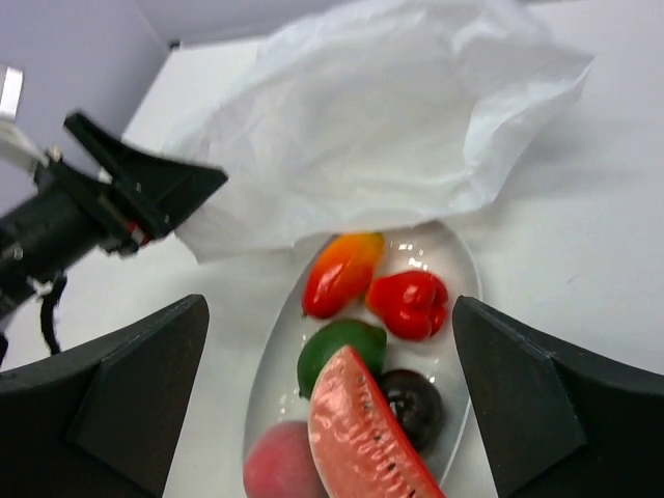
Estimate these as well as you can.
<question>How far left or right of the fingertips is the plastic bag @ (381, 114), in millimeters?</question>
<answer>Should be 49 mm right.</answer>
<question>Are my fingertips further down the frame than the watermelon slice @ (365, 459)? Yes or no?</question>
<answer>No.</answer>
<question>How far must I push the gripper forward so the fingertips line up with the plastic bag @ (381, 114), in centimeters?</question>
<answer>About 27.2 cm, forward only.</answer>
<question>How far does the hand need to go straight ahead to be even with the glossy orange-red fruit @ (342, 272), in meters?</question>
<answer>About 0.145 m along the axis.</answer>
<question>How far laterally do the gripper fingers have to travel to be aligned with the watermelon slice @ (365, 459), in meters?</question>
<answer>0.025 m right, approximately.</answer>
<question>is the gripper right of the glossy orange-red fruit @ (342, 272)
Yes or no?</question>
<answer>no</answer>
